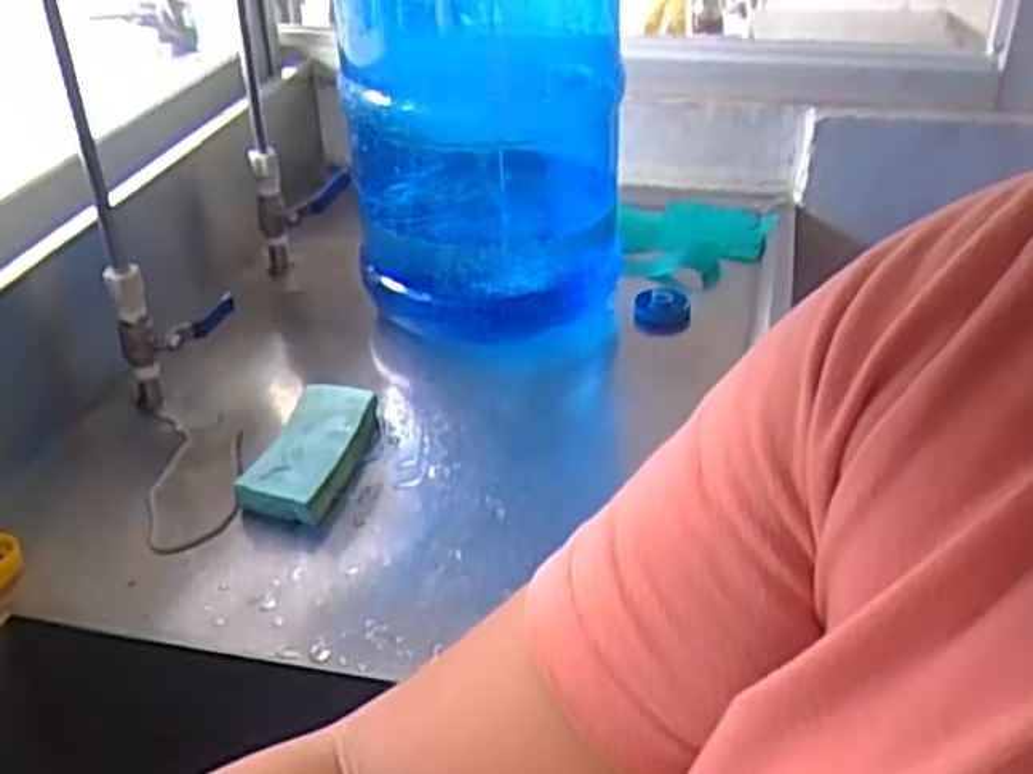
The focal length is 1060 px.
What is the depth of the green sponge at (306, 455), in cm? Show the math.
Opposite edges: (354, 387), (269, 517)
Actual size ≈ 12.6 cm
Size in pixels = √((354 - 269)² + (517 - 387)²) = 155 px
Depth = focal length · actual size / size in pixels = 1060 · 12.6 / 155 = 86.2 cm
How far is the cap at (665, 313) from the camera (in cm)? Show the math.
Opposite edges: (633, 310), (691, 310)
Actual size ≈ 5.7 cm
Size in pixels = 691 - 633 = 58 px
Depth = focal length · actual size / size in pixels = 1060 · 5.7 / 58 = 104.2 cm
